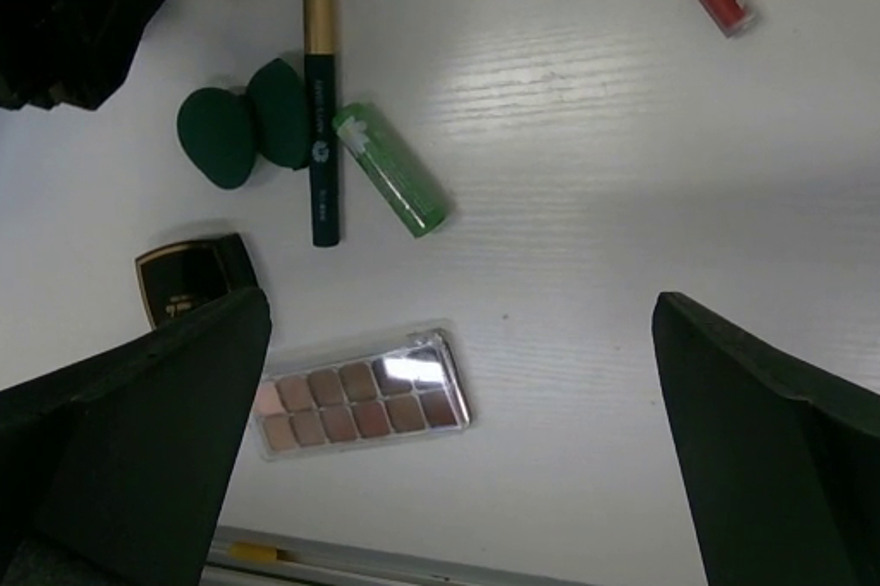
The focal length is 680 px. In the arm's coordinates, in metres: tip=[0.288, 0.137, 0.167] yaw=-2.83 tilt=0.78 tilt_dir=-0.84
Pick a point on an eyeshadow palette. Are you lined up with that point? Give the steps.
Eyeshadow palette: at (394, 390)
Going straight down, the gripper lands at: (607, 206)
Error right in the picture: about -0.103 m
Error up in the picture: about -0.099 m
Picture right, in the arm's axes = (cos(yaw), sin(yaw)) = (cos(-2.83), sin(-2.83)) = (-0.952, -0.307)
Picture up, in the arm's axes = (-sin(yaw), cos(yaw)) = (0.307, -0.952)
Move = error right * picture right + error up * picture up = -0.103 * (-0.952, -0.307) + (-0.099) * (0.307, -0.952) = (0.068, 0.126) m
Goal = tip + move = (0.288, 0.137) + (0.068, 0.126) = (0.356, 0.263) m
Distance to move = sqrt(0.068^2 + 0.126^2) = 0.143 m
Lined up (within 0.02 m)? 0.143 >= 0.02, so no
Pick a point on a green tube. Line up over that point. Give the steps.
Green tube: at (372, 141)
Going straight down, the gripper lands at: (607, 206)
Error right in the picture: about -0.103 m
Error up in the picture: about 0.026 m
Picture right, in the arm's axes = (cos(yaw), sin(yaw)) = (cos(-2.83), sin(-2.83)) = (-0.952, -0.307)
Picture up, in the arm's axes = (-sin(yaw), cos(yaw)) = (0.307, -0.952)
Move = error right * picture right + error up * picture up = -0.103 * (-0.952, -0.307) + 0.026 * (0.307, -0.952) = (0.106, 0.007) m
Goal = tip + move = (0.288, 0.137) + (0.106, 0.007) = (0.394, 0.144) m
Distance to move = sqrt(0.106^2 + 0.007^2) = 0.106 m
Lined up before moving (within 0.02 m)? 0.106 >= 0.02, so no
